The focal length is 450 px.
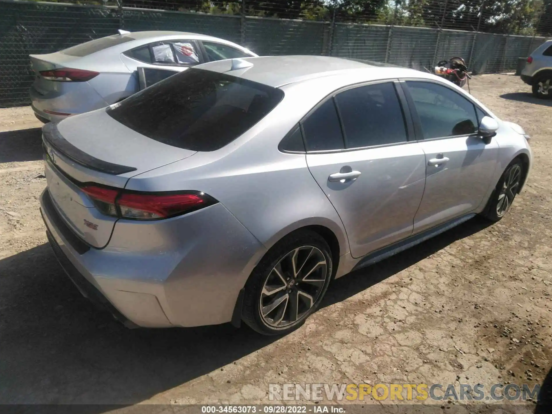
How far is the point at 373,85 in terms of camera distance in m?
3.36

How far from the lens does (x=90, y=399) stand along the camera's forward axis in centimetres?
242

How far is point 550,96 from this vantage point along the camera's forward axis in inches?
547

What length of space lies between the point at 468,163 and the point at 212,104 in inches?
92.1

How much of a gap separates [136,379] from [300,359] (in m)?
0.97

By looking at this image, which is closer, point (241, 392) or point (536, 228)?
point (241, 392)

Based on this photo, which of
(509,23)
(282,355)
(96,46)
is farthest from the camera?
(509,23)

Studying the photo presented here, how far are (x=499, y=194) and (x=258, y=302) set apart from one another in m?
3.13

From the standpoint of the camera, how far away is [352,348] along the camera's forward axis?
116 inches

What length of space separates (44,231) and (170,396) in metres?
2.27

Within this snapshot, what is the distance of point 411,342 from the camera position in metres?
3.06

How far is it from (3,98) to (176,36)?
420 centimetres

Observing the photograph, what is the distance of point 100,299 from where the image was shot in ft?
8.03

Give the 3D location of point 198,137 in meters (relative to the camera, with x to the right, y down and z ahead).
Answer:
(-0.45, -0.40, 2.65)

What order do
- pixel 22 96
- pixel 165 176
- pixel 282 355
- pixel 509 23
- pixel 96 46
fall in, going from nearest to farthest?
pixel 165 176 → pixel 282 355 → pixel 96 46 → pixel 22 96 → pixel 509 23

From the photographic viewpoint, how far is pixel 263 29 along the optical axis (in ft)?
39.2

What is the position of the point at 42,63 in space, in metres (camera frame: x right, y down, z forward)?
(-2.98, -1.83, 5.80)

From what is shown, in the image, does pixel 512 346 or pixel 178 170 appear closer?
pixel 178 170

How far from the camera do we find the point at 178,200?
2.27 meters

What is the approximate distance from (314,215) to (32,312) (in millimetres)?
1960

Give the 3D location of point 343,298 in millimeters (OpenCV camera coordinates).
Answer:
(517, 699, 3480)

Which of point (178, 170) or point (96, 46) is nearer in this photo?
point (178, 170)

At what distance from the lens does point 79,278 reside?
8.42 ft
